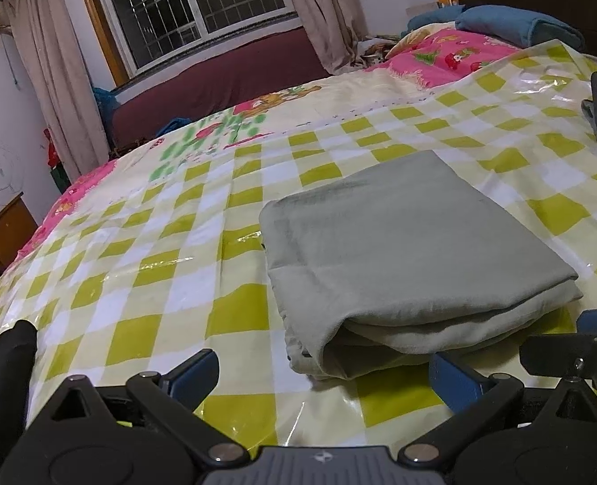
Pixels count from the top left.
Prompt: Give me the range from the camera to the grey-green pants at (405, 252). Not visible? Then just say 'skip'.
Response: 227mm

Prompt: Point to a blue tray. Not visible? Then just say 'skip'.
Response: skip

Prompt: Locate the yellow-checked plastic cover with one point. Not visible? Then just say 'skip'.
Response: (151, 288)

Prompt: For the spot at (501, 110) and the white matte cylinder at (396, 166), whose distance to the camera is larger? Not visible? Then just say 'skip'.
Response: skip

